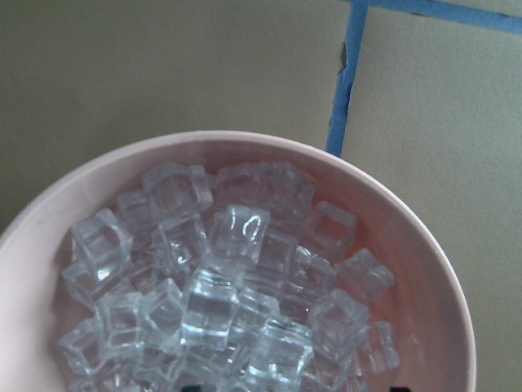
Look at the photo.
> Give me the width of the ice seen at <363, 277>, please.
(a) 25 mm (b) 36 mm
(a) 25 mm
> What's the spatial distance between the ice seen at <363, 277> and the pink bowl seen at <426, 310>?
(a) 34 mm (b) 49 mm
(a) 34 mm
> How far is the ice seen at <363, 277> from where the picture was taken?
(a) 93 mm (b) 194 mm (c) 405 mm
(b) 194 mm
